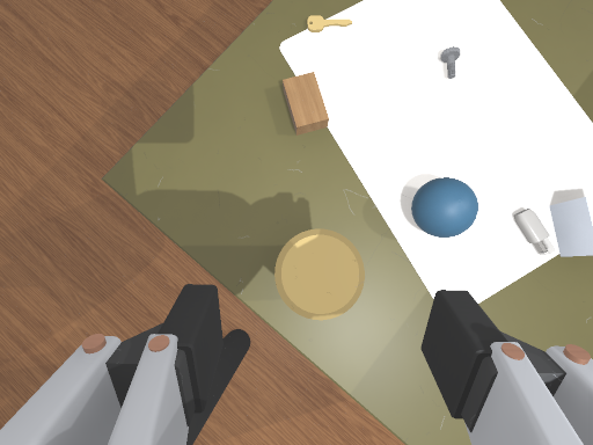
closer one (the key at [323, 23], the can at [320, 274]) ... can
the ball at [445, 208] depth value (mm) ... 261
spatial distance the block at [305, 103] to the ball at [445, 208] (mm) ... 170
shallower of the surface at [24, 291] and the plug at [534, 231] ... plug at [534, 231]
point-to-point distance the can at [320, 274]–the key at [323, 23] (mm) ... 306
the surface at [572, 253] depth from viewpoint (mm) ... 295
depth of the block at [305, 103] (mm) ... 313
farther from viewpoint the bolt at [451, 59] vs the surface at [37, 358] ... surface at [37, 358]
